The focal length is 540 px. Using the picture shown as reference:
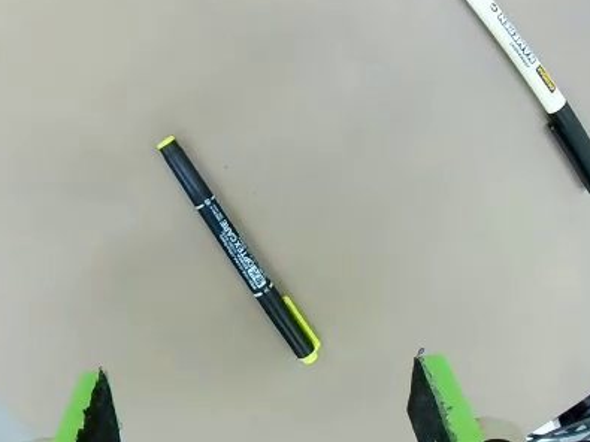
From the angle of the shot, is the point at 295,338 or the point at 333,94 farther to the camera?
the point at 295,338

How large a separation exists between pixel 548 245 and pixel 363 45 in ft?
0.472

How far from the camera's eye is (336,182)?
25.5 centimetres

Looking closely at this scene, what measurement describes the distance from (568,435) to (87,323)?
451mm

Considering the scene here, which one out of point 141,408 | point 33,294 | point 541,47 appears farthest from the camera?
point 141,408

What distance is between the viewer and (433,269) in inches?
10.64

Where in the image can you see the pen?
(236, 248)

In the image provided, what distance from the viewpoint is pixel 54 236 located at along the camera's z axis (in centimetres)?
25.7

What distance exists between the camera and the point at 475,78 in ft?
0.793

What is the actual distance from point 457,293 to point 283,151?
0.389 ft

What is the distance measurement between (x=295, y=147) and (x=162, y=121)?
6.3 centimetres

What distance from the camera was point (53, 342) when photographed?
27.6 centimetres

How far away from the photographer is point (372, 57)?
0.779 feet

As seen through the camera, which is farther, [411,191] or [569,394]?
[569,394]

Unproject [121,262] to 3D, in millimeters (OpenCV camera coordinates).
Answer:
(-88, 21, 263)

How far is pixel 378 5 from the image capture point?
230 millimetres

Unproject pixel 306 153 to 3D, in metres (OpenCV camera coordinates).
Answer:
(0.006, -0.032, 0.250)

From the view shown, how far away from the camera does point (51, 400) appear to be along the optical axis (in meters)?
0.288
